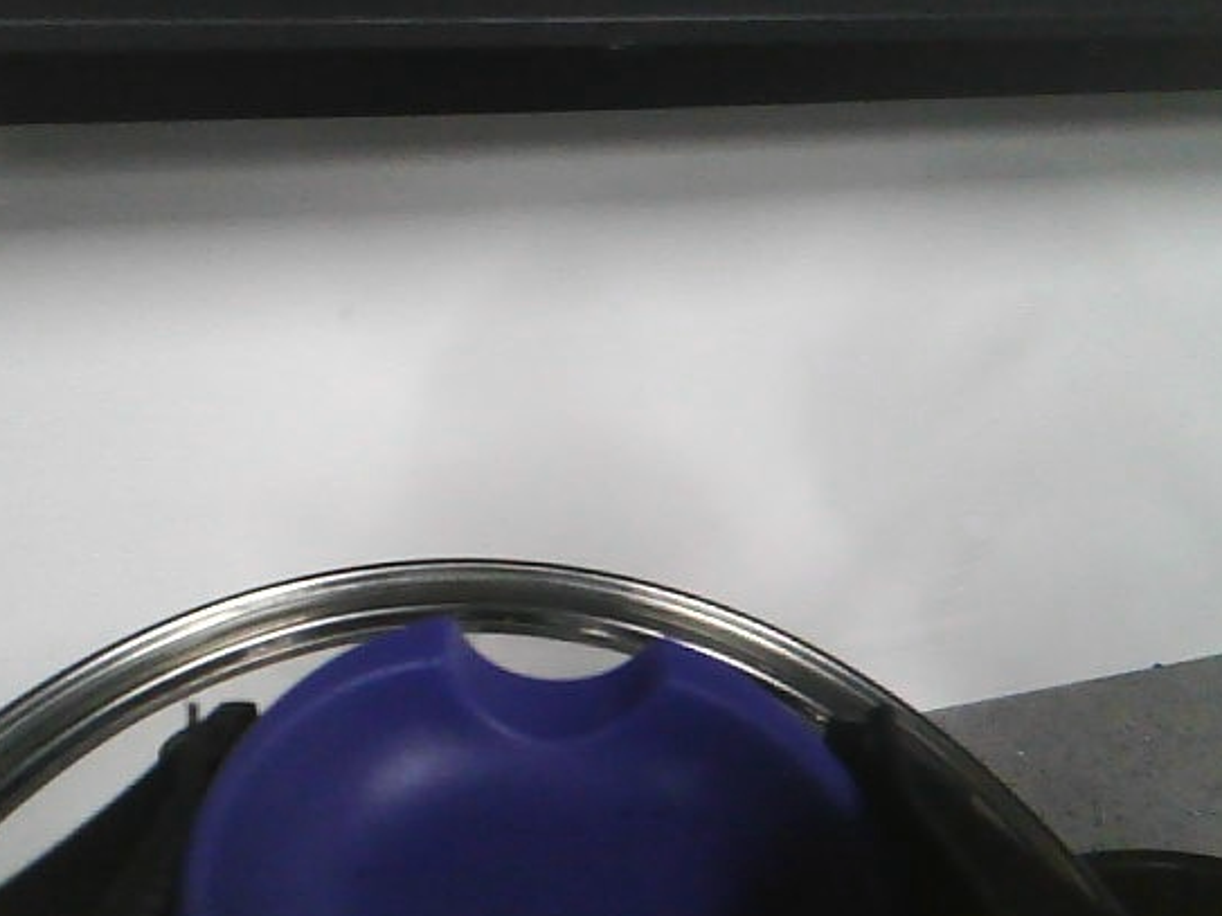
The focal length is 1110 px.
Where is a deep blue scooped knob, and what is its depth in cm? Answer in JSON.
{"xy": [455, 854], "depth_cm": 9.6}
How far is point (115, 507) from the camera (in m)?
0.358
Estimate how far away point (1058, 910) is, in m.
0.074
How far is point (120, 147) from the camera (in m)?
0.304
